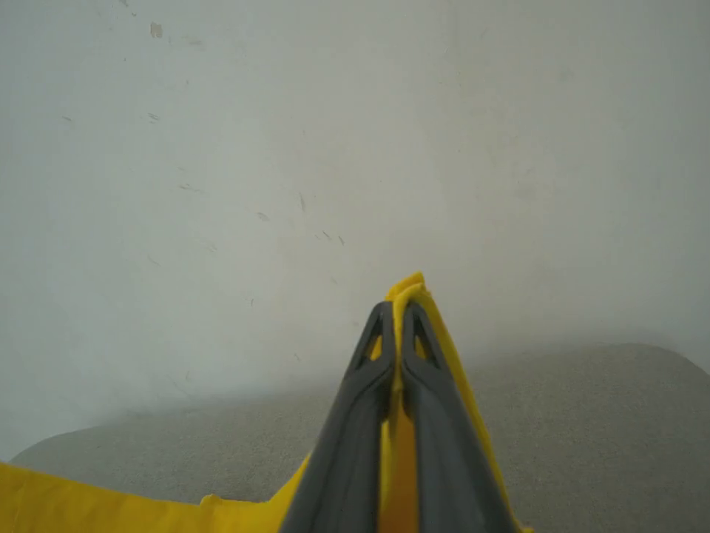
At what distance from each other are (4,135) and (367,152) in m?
0.51

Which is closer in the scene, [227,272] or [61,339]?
[227,272]

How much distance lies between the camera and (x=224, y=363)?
697 millimetres

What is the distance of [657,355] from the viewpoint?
41.5 centimetres

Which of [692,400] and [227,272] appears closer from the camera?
[692,400]

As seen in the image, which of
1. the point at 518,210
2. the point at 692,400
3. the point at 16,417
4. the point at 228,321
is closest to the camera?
the point at 692,400

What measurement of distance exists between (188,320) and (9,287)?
0.32 meters

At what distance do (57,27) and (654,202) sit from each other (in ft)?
2.58

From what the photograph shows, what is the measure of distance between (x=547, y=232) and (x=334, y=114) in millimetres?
325

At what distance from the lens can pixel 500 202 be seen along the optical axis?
473 mm

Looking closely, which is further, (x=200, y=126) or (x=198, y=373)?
(x=198, y=373)

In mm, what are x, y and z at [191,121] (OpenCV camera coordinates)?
(-211, -187, 495)

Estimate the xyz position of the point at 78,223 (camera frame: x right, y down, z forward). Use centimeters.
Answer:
(-41.9, -6.5, 59.5)

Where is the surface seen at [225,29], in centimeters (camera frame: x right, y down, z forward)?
(-15.2, -27.7, 44.0)

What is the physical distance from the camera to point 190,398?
759 mm

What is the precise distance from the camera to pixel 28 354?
0.77 metres

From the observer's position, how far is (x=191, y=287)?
0.62 meters

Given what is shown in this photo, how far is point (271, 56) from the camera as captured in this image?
44.4 centimetres

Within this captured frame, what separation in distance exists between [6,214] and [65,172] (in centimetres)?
14.5

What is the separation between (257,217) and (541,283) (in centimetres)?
42.7

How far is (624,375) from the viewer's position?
0.40 meters

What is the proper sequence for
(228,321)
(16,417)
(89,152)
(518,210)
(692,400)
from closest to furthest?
(692,400)
(518,210)
(89,152)
(228,321)
(16,417)

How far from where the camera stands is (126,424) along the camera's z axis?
647mm
